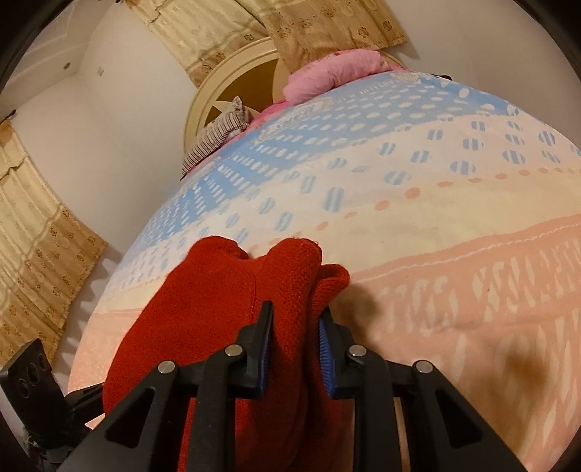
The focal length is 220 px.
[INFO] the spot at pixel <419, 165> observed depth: 0.195 m.
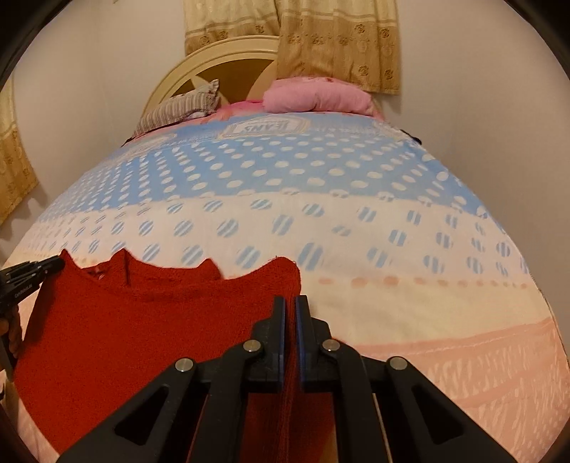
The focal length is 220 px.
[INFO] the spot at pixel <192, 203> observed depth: 0.321 m.
